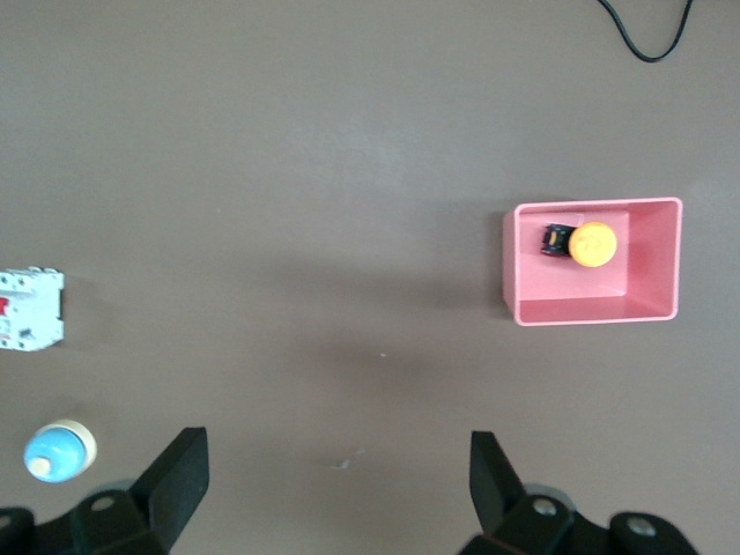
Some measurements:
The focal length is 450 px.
Sliding the camera sideways to get the pink box located at (x=548, y=289) out of the shot quickest, which way should it move, left or right? Answer in JSON. Answer: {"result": "left"}
Starting at the middle of the photo, does the path to the pink box located at (x=548, y=289) head towards or away from the right border? Answer in JSON. Answer: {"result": "towards"}
